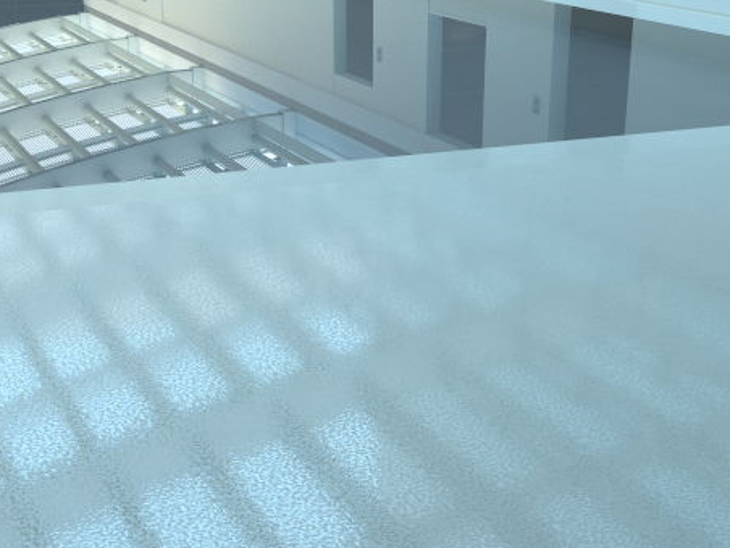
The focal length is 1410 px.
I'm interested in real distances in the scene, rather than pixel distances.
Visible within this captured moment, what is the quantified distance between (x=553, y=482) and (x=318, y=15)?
9.88 meters

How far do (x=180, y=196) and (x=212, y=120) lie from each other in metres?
1.91

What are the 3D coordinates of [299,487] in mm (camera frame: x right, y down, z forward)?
(-151, 491, 3217)

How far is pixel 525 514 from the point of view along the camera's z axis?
3.08 m

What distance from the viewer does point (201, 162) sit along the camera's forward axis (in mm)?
6868

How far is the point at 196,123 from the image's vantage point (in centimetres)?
783

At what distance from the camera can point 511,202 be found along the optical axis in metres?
5.86

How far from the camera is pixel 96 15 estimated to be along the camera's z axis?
12.9m

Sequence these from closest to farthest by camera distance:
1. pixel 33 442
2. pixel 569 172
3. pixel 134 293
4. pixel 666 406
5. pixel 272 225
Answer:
pixel 33 442 < pixel 666 406 < pixel 134 293 < pixel 272 225 < pixel 569 172

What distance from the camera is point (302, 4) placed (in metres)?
13.6

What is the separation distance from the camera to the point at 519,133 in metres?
7.51

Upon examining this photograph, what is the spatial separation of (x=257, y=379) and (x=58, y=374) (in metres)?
0.57

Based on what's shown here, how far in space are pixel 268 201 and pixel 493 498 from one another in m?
2.94

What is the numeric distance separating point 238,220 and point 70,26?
23.1ft

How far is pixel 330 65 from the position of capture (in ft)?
32.3

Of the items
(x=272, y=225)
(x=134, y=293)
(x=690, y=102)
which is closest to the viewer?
(x=134, y=293)

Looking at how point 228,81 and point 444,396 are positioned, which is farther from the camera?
point 228,81

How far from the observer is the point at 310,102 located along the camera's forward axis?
27.7 ft

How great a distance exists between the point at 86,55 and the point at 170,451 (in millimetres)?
7447

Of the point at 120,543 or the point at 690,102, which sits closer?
the point at 120,543

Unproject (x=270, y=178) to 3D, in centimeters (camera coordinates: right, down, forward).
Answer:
(-43, -42, 646)

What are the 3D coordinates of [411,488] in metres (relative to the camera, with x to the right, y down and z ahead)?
(0.11, 0.49, 3.21)

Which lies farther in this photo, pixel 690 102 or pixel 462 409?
pixel 690 102
